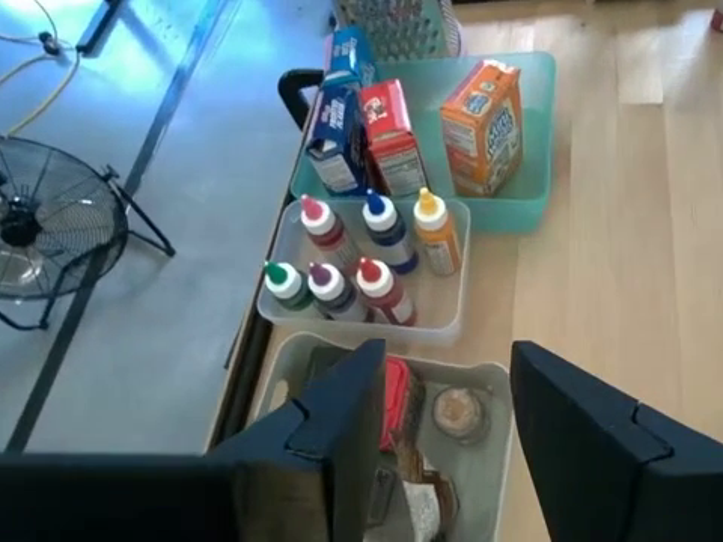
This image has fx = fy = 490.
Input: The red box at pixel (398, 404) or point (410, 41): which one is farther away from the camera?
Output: Point (410, 41)
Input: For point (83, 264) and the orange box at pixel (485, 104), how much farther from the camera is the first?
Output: About 1366 mm
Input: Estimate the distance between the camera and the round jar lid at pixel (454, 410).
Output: About 363 mm
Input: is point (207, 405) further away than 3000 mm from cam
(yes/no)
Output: No
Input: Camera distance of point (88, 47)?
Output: About 2627 mm
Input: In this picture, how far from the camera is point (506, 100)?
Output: About 433 mm
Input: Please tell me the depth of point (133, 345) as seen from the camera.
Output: About 1630 mm
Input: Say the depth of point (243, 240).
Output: About 1699 mm
